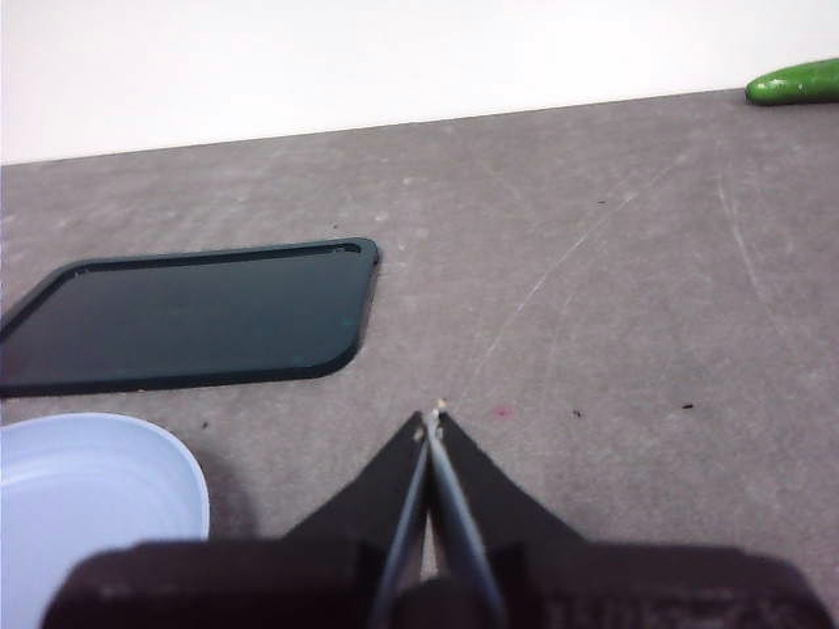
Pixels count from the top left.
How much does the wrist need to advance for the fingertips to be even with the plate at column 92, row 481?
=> The plate is 13 cm ahead.
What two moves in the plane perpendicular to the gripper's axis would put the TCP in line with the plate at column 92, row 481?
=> Shift 17 cm to the left and 12 cm down.
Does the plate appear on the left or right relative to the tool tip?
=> Easy: left.
